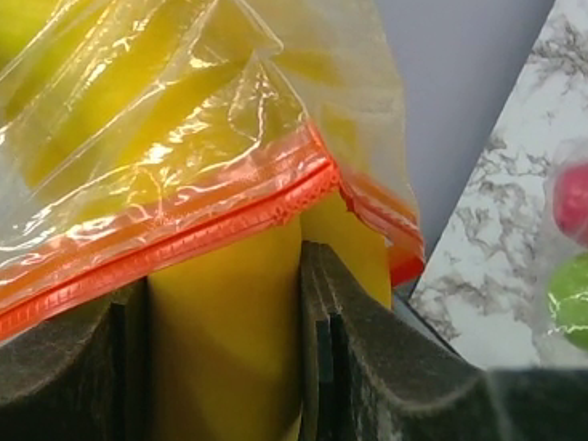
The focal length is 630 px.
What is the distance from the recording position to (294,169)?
0.374 feet

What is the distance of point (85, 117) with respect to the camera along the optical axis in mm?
127

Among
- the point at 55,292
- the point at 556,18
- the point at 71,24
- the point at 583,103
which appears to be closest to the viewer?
the point at 55,292

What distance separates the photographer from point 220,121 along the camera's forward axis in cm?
11.9

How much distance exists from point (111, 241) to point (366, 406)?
0.205 feet

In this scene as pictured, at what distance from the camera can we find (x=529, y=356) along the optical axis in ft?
2.023

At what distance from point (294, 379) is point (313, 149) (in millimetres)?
45

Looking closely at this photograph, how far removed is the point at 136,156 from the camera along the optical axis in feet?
0.393

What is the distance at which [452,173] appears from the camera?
32.42 inches

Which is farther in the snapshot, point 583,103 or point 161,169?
point 583,103

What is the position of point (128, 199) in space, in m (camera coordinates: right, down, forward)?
(-0.031, -0.004, 0.116)

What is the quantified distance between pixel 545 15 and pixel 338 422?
2.670 feet

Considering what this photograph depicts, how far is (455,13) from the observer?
75.5 centimetres

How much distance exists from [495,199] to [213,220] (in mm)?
667

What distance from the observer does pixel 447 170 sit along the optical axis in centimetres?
82.1

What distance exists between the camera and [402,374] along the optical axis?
7.5 cm

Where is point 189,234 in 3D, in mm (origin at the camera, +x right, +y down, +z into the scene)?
(-19, 2, 112)

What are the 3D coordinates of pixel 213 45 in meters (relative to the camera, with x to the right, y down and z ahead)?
(-0.016, -0.035, 0.122)

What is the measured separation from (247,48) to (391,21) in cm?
66.0

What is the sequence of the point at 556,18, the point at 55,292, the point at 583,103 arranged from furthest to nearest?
the point at 556,18 > the point at 583,103 > the point at 55,292

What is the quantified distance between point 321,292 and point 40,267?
0.167 ft

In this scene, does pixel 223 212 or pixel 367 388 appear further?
pixel 223 212

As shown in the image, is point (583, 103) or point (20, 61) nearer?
point (20, 61)
